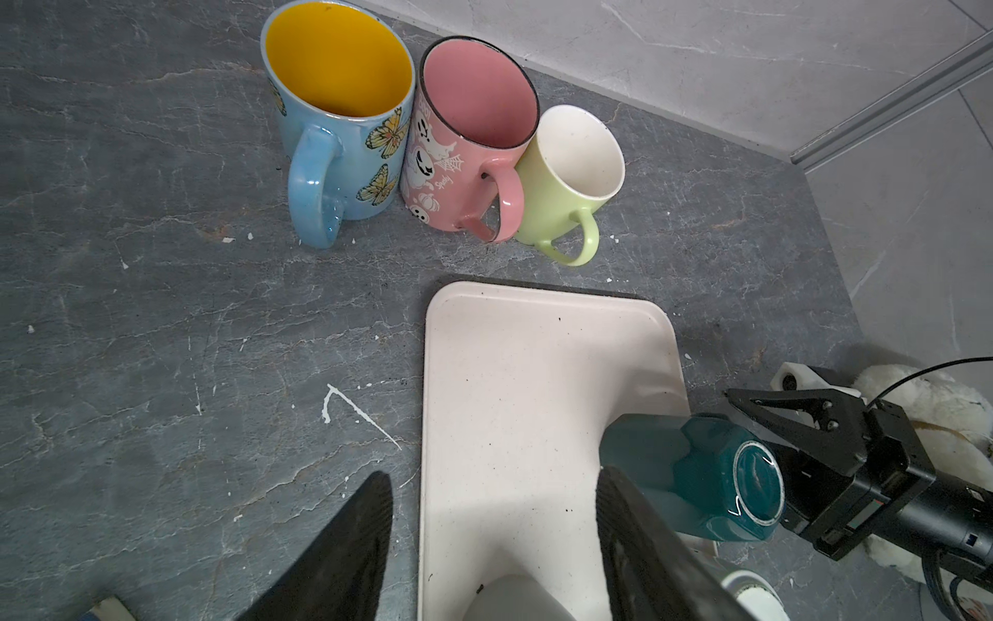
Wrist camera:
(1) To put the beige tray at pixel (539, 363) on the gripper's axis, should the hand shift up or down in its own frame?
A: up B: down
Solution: B
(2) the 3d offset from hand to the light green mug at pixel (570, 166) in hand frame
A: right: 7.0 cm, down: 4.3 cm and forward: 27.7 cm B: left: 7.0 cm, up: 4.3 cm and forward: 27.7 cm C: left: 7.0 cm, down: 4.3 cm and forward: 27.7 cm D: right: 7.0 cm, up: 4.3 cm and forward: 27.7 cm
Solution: D
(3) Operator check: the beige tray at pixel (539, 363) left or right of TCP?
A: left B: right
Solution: B
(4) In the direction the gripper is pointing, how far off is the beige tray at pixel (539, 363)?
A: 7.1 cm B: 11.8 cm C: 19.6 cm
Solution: C
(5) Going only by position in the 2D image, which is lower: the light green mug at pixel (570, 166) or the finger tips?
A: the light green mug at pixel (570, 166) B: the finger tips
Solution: B
